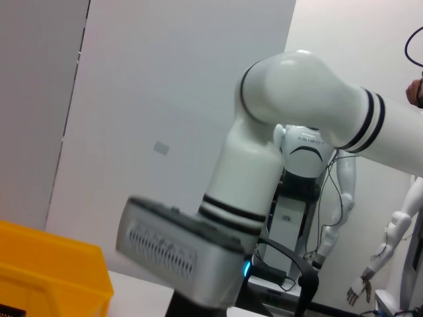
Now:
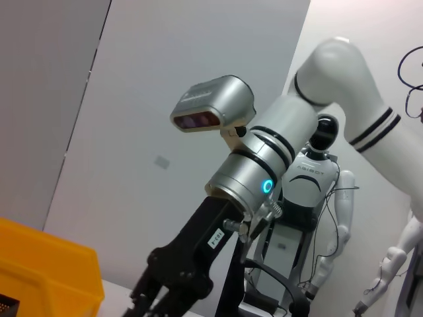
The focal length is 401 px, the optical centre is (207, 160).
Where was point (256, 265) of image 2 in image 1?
[262, 241]
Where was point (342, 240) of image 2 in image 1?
[346, 208]
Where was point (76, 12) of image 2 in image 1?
out of view
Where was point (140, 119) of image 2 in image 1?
[135, 106]
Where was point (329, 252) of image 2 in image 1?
[334, 221]
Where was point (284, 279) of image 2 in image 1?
[291, 253]
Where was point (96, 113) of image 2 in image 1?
[89, 102]
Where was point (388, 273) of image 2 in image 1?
[393, 238]
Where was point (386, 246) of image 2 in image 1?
[390, 211]
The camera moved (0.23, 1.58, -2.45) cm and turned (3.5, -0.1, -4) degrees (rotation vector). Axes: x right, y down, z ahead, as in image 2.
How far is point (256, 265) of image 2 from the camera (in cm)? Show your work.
Same point in image 1: (262, 241)
Lens distortion: small
Corrected for the turn = (262, 241) rotated by (-3.5, 0.1, 4) degrees = (257, 271)
Shift in y = 271 − 265 = 6 px, too small to triangulate
Depth ≈ 159.2 cm
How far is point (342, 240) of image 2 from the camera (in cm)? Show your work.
Same point in image 1: (346, 208)
Lens distortion: small
Corrected for the turn = (346, 208) rotated by (-3.5, 0.1, 4) degrees = (344, 243)
Shift in y = 243 − 240 = 3 px, too small to triangulate
Depth ≈ 227.7 cm
